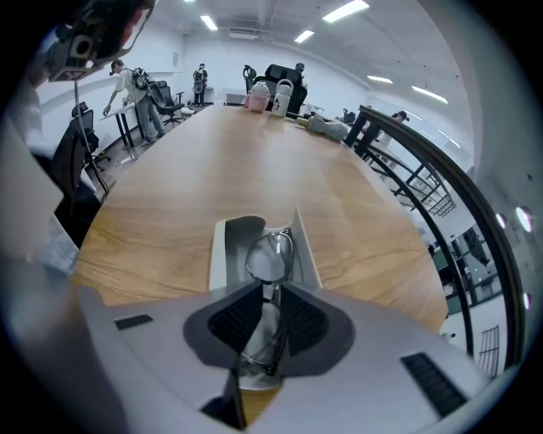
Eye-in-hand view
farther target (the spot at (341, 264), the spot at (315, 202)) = the spot at (315, 202)
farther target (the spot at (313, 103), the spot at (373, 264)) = the spot at (313, 103)
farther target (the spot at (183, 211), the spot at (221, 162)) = the spot at (221, 162)
